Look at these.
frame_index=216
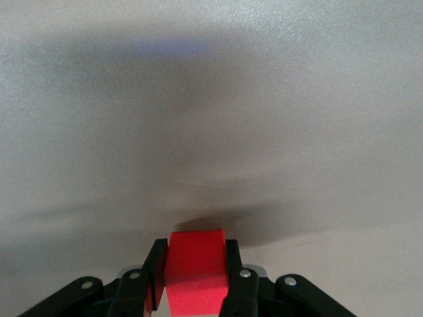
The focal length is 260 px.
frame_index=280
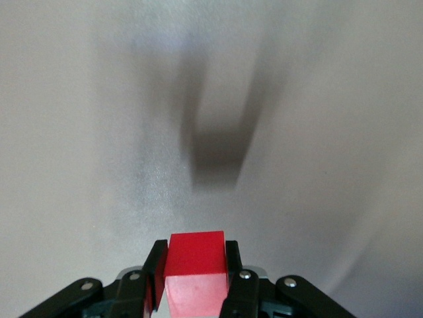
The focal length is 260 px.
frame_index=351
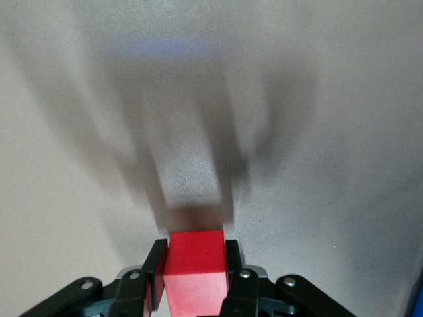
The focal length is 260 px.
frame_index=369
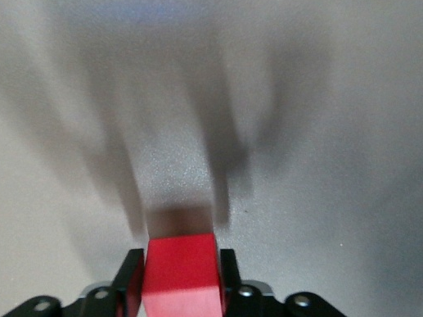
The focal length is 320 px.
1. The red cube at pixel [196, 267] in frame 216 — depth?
142 millimetres.
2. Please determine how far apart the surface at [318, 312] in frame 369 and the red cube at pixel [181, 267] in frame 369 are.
66 millimetres.
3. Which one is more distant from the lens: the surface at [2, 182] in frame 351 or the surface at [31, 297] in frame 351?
The surface at [31, 297] in frame 351.
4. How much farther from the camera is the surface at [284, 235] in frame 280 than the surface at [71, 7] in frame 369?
128 millimetres.
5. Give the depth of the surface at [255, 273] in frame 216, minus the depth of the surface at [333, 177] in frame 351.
-42 millimetres.
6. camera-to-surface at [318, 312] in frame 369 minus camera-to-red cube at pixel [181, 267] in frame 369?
-45 millimetres.
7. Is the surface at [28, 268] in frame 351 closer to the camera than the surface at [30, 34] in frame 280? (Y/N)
N.
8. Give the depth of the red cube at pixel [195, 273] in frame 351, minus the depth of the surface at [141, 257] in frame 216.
-41 millimetres.
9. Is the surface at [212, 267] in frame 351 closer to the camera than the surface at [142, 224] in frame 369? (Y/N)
Y.
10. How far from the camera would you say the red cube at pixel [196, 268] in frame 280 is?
141 millimetres.
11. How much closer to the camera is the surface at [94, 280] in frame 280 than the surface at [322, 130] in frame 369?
37 millimetres.
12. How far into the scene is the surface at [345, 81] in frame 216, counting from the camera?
132 millimetres.
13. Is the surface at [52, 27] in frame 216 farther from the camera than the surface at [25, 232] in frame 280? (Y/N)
N.
